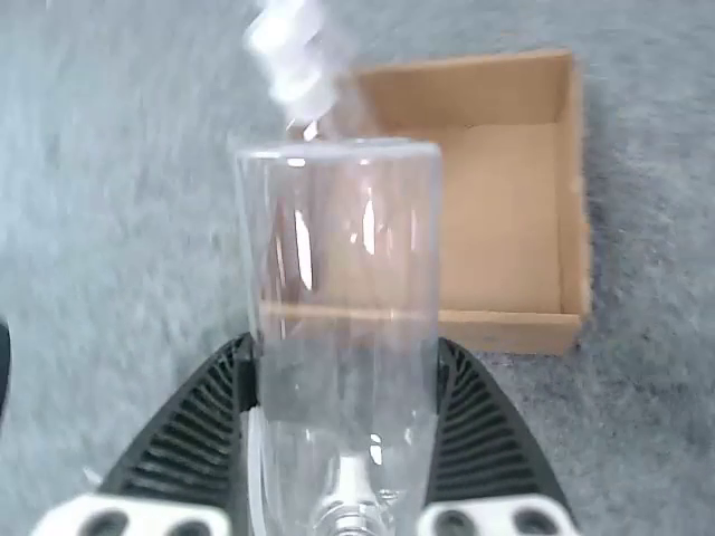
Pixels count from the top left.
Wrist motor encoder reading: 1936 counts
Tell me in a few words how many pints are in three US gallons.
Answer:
24 US pints
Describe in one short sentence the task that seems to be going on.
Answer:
The gripper seems to be moving a clear bottle into or out of an open cardboard box.
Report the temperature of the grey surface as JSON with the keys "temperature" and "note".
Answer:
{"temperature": null, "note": "Can't tell the temperature from a photo."}
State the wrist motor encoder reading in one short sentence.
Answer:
The wrist motor encoder reads 1936 counts.
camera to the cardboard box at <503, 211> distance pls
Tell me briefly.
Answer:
30.9 centimetres from the camera.
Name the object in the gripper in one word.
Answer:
Bottle
